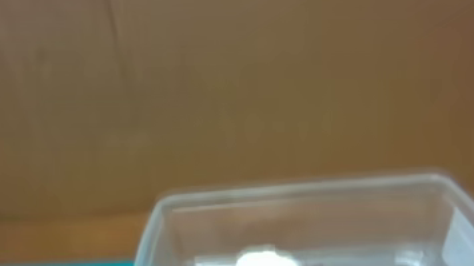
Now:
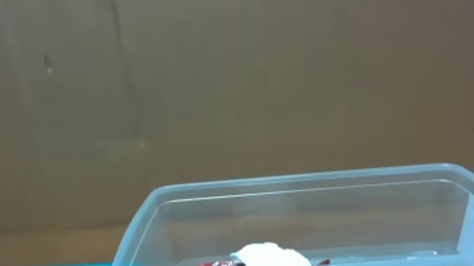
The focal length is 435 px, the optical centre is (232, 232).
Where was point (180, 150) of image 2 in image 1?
[180, 144]
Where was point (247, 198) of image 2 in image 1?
[247, 206]
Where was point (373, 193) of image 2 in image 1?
[366, 200]
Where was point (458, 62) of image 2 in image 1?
[455, 58]
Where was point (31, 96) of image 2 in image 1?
[29, 94]
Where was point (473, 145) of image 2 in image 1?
[465, 137]
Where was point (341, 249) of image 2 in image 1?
[335, 248]
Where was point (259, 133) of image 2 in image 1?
[257, 127]
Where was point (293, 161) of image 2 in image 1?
[290, 153]
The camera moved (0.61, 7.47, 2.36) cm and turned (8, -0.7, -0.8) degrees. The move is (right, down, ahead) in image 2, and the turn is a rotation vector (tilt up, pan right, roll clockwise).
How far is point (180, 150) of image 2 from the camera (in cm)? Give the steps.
In image 1: (180, 144)
Lens distortion: small
With the camera's turn undone = (180, 144) rotated by (-8, 0.7, 0.8) degrees = (187, 205)
Parallax in y = 205 − 150 = 55 px
Pixels from centre = 205 − 232 = -27 px
Depth = (focal length × move down − pixels from centre × move ahead) ÷ parallax = (435 × 7.47 − (-27) × 2.36) ÷ 55 = (3249.45 − (-63.72)) ÷ 55 = 3313.17 ÷ 55 = 60.2 cm
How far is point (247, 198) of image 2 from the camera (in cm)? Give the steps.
In image 1: (247, 206)
Lens distortion: small
With the camera's turn undone = (247, 206) rotated by (-8, 0.7, 0.8) degrees = (252, 267)
Parallax in y = 267 − 198 = 69 px
Pixels from centre = 267 − 232 = 35 px
Depth = (focal length × move down − pixels from centre × move ahead) ÷ parallax = (435 × 7.47 − 35 × 2.36) ÷ 69 = (3249.45 − 82.6) ÷ 69 = 3166.85 ÷ 69 = 45.9 cm
